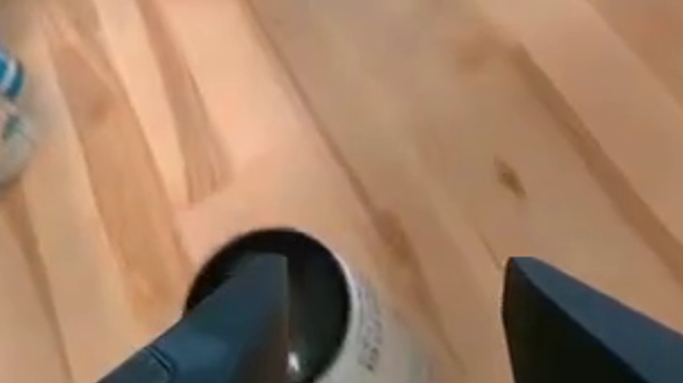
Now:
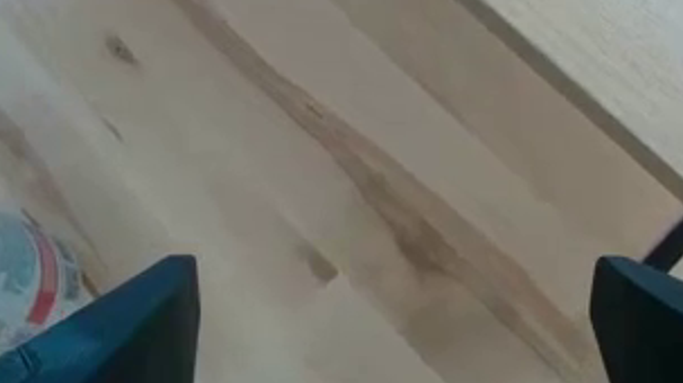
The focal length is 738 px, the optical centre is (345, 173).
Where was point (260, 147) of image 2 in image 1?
[639, 304]
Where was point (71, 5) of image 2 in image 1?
[470, 129]
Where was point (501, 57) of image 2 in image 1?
out of view
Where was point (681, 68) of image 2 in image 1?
out of view
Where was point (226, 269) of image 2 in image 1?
out of view
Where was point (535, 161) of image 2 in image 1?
out of view
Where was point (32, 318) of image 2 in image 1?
out of view
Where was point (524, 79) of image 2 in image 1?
out of view
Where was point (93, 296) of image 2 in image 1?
out of view
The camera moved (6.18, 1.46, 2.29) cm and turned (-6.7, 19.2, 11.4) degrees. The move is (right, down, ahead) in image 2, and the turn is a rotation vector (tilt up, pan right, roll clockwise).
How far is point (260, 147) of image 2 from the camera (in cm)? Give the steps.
In image 1: (639, 304)
Lens distortion: small
With the camera's turn undone = (639, 304) rotated by (6.7, -19.2, -11.4) degrees = (387, 178)
Disparity in x = 387 - 260 = 127 px
Pixels from centre = 387 - 345 = 42 px
Depth = (focal length * move right - pixels from centre * move ahead) / disparity = (738 * 6.18 - 42 * 2.29) / 127 = (4560.84 - 96.18) / 127 = 4464.66 / 127 = 35.2 cm
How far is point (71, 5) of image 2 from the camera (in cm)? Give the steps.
In image 1: (470, 129)
Lens distortion: small
With the camera's turn undone = (470, 129) rotated by (6.7, -19.2, -11.4) degrees = (201, 42)
Disparity in x = 201 - 71 = 130 px
Pixels from centre = 201 - 345 = -144 px
Depth = (focal length * move right - pixels from centre * move ahead) / disparity = (738 * 6.18 - (-144) * 2.29) / 130 = (4560.84 - (-329.76)) / 130 = 4890.6 / 130 = 37.6 cm
